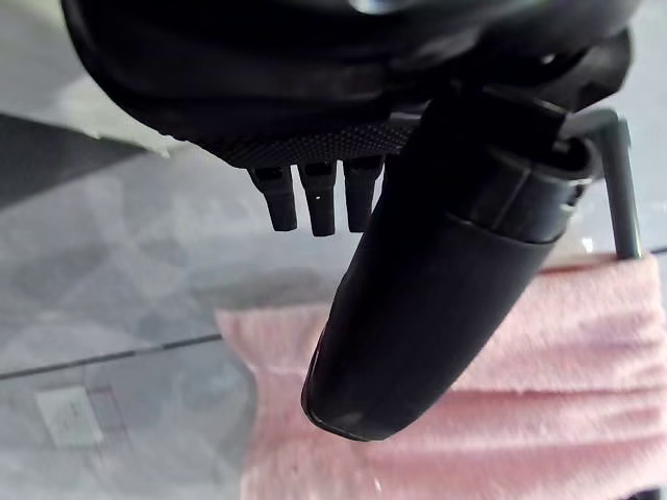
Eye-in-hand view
**Question:** Judge whether the spot at 207,197 lies more than 74 centimeters away from the camera. (yes/no)
**Answer:** no

**Question:** Which object, the spot at 140,389 or the spot at 261,130, has more distance to the camera?
**Answer:** The spot at 140,389, I'd say.

**Question:** In terms of depth, which comes first from the camera: the spot at 212,210 or the spot at 652,38?
**Answer:** Going with the spot at 652,38.

**Question:** What distance separates the spot at 588,151 from the camera? No need to be exact.
**Answer:** The camera is 5 centimeters from the spot at 588,151.

**Question:** What's the camera's distance to the spot at 456,360? No need to be exact.
**Answer:** It's 7 centimeters away.

**Question:** how far the spot at 652,38 from the spot at 456,360
No need to be exact.
**Answer:** Around 35 centimeters.

**Question:** I need the actual distance from the spot at 588,151 to the spot at 140,389, not the on-screen one. No need to be exact.
**Answer:** I get 49 centimeters.

**Question:** how far between the spot at 261,130 and the spot at 212,210
No need to be exact.
**Answer:** I get 33 centimeters.

